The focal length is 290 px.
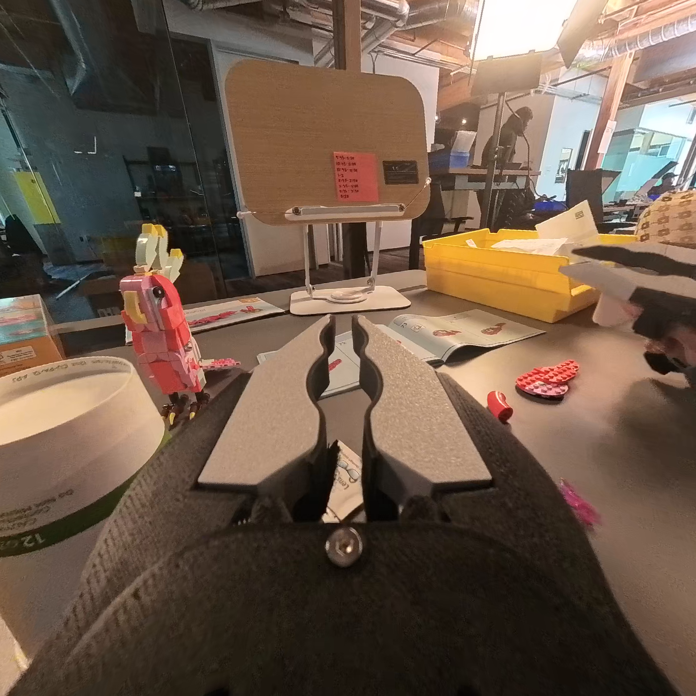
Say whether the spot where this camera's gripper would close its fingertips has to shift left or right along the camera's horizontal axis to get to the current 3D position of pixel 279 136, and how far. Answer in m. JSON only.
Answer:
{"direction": "left", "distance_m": 0.109}

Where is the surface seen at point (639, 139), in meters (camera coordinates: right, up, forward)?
(4.967, 3.549, 4.967)

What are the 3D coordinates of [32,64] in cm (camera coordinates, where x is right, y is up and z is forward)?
(-366.6, 329.1, 339.2)

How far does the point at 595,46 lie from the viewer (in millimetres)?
4005

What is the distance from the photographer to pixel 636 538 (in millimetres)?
162

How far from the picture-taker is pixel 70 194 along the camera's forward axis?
3.870 m

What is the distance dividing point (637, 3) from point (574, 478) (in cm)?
662.0

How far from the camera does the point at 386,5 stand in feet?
8.814

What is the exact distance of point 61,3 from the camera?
2.920 meters

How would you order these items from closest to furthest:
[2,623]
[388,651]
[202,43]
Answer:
[388,651], [2,623], [202,43]

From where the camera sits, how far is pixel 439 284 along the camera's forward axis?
61.5cm

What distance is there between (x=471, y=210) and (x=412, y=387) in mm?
4264

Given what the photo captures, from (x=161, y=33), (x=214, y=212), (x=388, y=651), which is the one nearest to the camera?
(x=388, y=651)

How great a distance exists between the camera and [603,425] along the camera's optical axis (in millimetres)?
244

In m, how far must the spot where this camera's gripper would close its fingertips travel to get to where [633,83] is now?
7.355

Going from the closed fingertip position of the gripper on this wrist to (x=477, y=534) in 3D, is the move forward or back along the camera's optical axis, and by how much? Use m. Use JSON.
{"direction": "back", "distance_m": 0.100}

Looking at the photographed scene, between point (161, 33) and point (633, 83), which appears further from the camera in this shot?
point (633, 83)

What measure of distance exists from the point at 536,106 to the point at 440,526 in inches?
283.78

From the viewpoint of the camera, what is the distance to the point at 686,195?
50.4 centimetres

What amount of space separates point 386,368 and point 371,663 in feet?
0.230

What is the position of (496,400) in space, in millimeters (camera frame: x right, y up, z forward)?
(131, -46, 257)

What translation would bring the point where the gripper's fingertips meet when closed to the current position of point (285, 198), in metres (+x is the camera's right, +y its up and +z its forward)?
(-0.102, 0.229, 0.324)

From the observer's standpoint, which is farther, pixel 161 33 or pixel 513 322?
pixel 161 33

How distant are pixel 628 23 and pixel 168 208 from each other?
6668 mm

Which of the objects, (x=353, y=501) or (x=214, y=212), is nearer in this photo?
(x=353, y=501)

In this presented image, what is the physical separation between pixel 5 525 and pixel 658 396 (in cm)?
44.7

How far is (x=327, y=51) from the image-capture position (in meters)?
3.459
